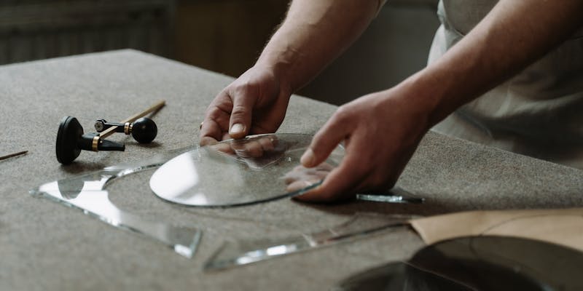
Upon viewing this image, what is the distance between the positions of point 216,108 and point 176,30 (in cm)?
223

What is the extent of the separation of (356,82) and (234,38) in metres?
0.66

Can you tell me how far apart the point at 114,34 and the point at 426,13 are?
1371 millimetres

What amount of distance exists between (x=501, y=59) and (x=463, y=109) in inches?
17.9

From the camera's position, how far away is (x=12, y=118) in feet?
3.55

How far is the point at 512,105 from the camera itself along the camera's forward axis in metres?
1.14

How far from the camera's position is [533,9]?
774mm

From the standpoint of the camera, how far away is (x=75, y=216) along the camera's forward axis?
706 mm

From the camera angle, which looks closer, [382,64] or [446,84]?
[446,84]

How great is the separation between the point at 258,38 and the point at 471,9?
7.69ft

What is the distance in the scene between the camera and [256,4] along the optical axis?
3.37 m

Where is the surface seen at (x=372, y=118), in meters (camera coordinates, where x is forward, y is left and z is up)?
(0.72, -0.09, 0.03)

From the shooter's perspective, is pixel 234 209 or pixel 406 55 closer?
pixel 234 209

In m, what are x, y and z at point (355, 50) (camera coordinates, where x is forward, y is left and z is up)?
(3.27, -0.32, 0.47)

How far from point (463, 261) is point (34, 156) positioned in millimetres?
594

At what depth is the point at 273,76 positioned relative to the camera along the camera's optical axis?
40.6 inches

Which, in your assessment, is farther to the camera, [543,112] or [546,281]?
[543,112]

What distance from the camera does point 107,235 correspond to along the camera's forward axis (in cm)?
66

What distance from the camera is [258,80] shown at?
1.00 metres

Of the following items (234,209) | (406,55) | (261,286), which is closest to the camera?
(261,286)

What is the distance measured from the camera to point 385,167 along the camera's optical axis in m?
0.73

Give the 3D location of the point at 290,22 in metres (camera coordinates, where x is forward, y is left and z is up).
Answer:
(1.16, 0.00, 0.22)

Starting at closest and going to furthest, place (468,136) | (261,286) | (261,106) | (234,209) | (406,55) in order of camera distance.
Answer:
(261,286)
(234,209)
(261,106)
(468,136)
(406,55)
